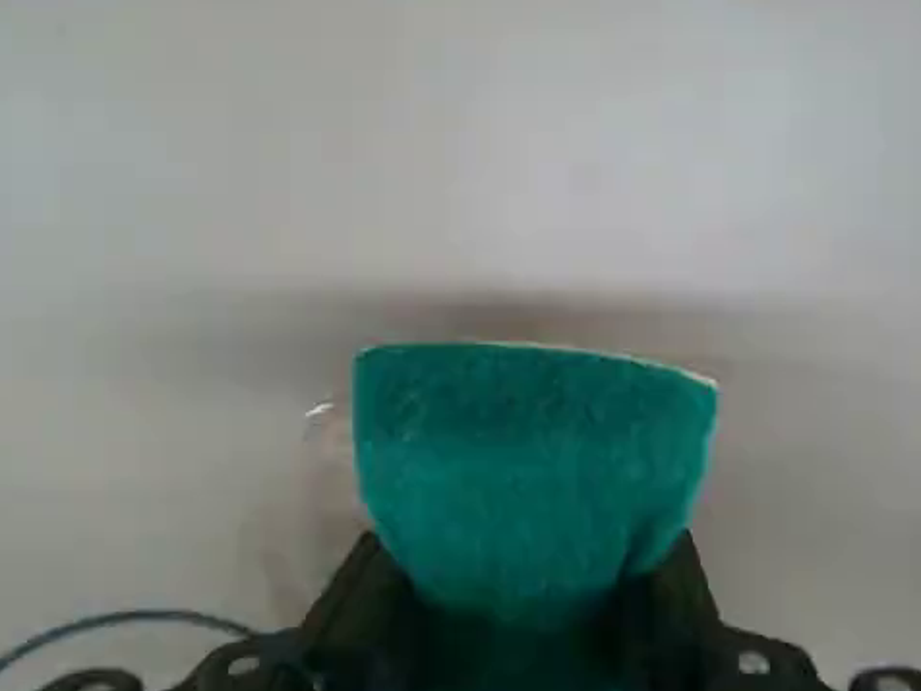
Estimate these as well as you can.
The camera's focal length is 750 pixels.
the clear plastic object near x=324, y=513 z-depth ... 213mm
